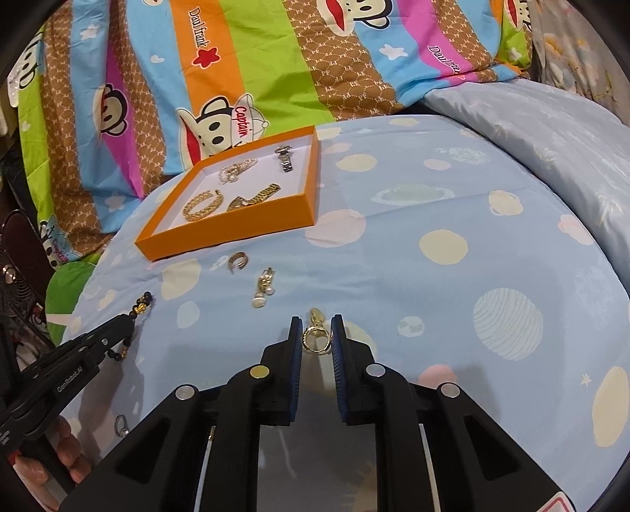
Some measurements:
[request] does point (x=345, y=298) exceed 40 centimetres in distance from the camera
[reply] no
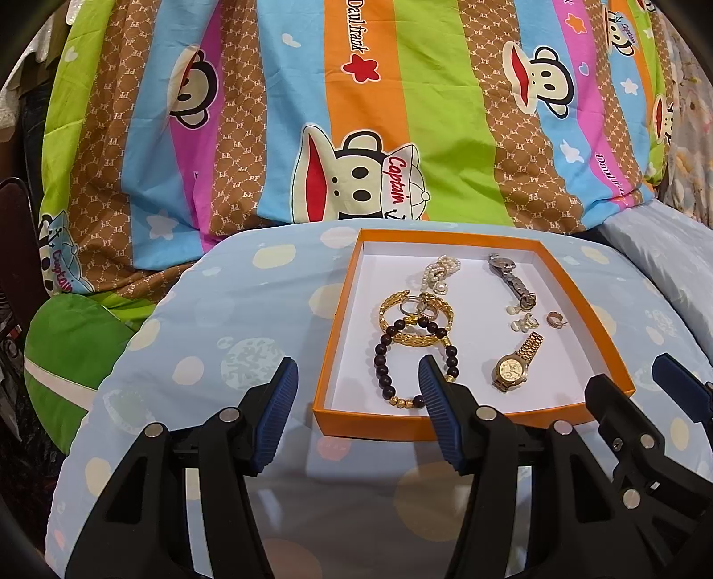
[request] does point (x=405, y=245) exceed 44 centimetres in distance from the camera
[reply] no
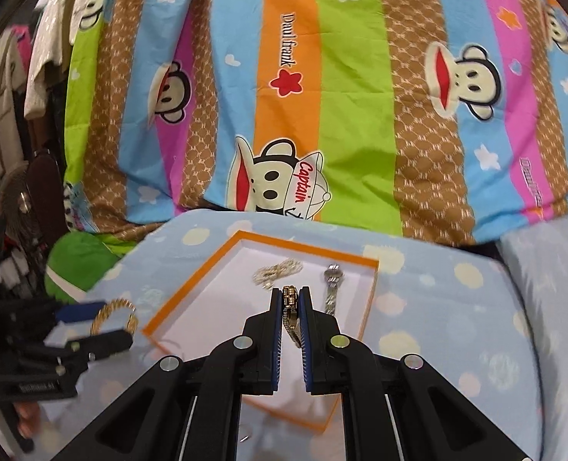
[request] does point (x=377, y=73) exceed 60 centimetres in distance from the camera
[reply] no
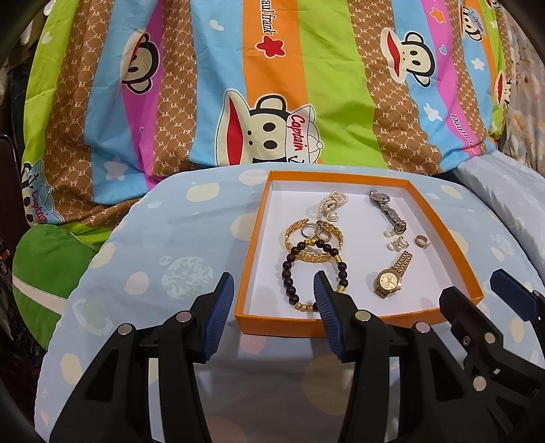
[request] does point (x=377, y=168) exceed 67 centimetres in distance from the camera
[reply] no
